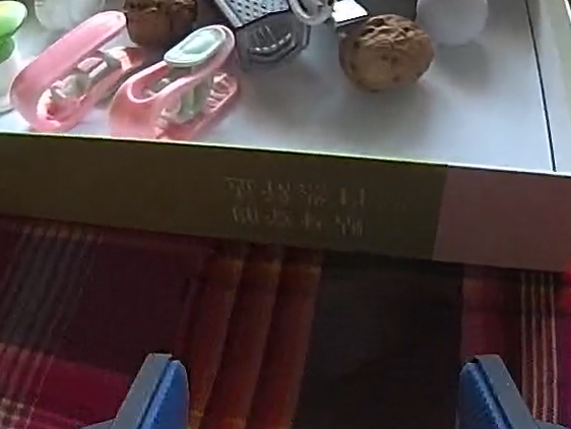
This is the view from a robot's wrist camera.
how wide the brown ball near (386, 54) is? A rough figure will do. My estimate is 1 inch.
